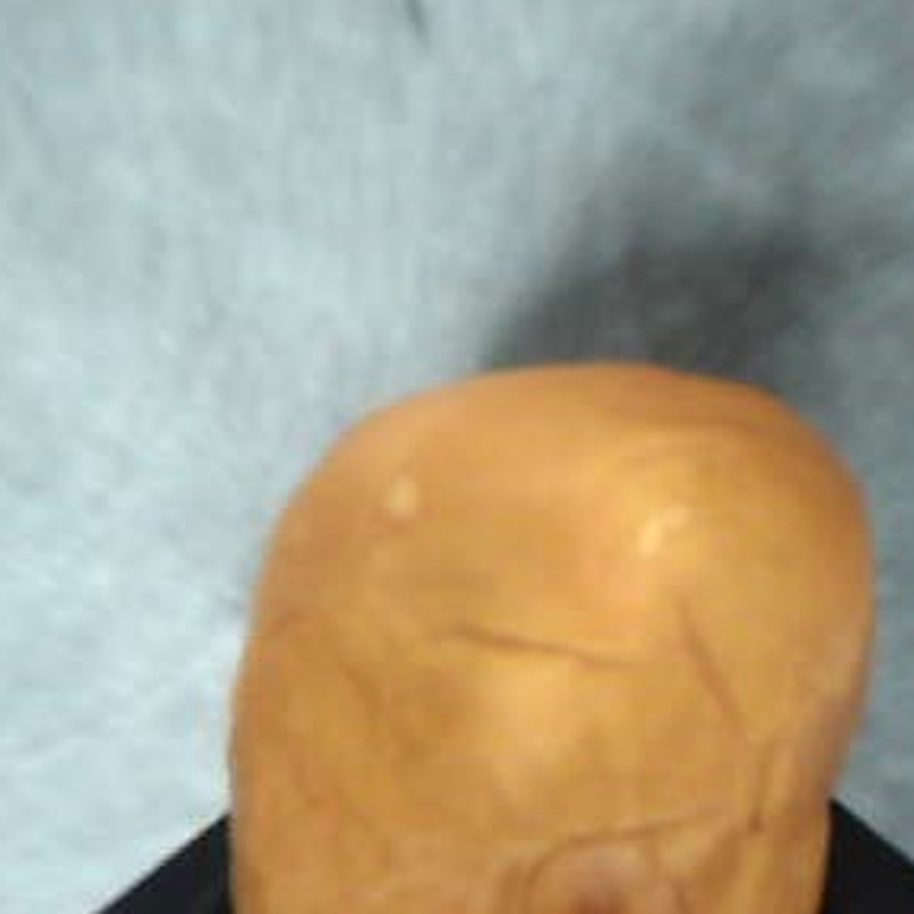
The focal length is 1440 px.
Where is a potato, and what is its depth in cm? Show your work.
Position in the image: (560, 704)
Edge pixels: (231, 818), (828, 822)
Span in the image = sqrt((828 - 231)^2 + (822 - 818)^2) = 597 px
Physical span: about 4.2 cm
Distance = focal length * physical span / span in the image = 1440 * 4.2 / 597 = 10.1 cm
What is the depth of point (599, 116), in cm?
13.6
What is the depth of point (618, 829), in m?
0.092
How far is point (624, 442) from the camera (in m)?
0.098
